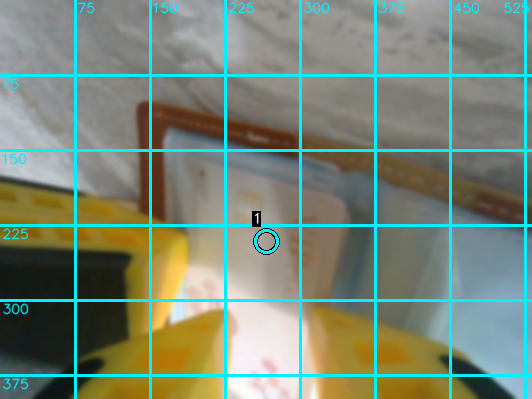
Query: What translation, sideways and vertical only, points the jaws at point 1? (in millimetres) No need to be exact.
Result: left 1, up 21
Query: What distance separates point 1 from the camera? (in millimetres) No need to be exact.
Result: 94
